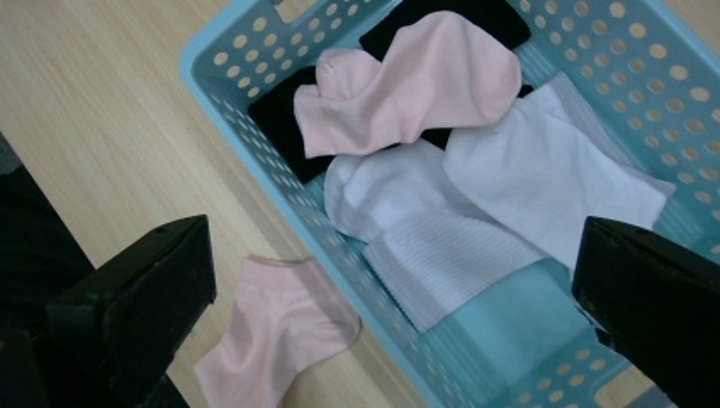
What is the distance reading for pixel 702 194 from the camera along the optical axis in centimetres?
22.4

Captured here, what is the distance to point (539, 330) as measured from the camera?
9.77 inches

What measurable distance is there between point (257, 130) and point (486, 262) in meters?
0.18

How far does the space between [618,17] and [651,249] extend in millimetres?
187

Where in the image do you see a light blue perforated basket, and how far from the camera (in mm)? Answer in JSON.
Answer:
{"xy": [247, 102], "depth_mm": 262}

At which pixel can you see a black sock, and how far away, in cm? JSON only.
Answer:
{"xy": [286, 119], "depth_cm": 26.7}

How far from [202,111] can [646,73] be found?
0.959ft

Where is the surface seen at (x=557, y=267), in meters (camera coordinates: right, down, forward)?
(0.135, 0.044, 0.250)

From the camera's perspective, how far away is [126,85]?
29.3 centimetres

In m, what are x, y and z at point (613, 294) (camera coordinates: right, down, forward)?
(0.052, 0.019, 0.075)

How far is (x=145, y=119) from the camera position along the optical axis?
0.948 feet

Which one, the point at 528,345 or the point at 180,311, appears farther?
the point at 528,345

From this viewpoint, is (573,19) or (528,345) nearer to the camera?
(573,19)

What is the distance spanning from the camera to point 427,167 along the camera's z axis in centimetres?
25.4

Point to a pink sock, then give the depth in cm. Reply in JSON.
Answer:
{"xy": [406, 84], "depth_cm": 23.7}

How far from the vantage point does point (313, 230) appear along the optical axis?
0.20 metres

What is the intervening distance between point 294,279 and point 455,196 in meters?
0.13

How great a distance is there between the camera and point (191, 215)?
11.01 inches

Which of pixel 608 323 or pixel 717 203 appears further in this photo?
pixel 717 203

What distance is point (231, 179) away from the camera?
279mm
